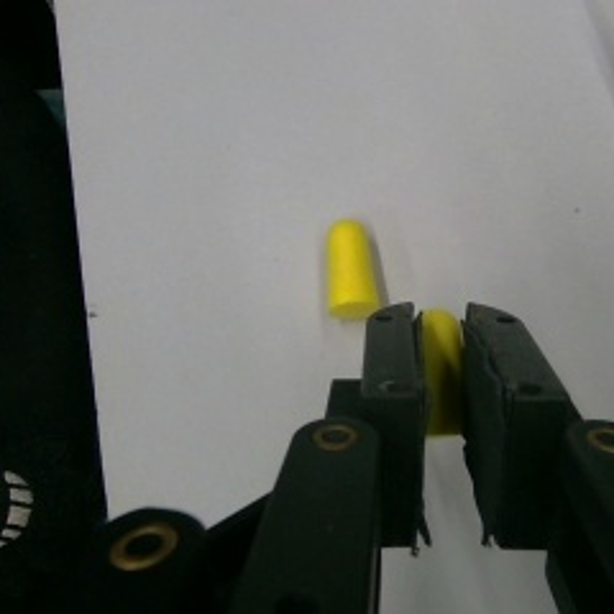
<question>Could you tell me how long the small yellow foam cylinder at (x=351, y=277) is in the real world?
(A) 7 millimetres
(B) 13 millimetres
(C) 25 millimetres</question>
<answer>(C)</answer>
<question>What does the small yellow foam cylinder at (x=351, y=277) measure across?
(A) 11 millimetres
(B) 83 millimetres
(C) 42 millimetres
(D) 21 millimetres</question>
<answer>(A)</answer>
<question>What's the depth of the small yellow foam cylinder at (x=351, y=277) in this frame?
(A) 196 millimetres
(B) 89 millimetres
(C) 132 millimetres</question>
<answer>(C)</answer>
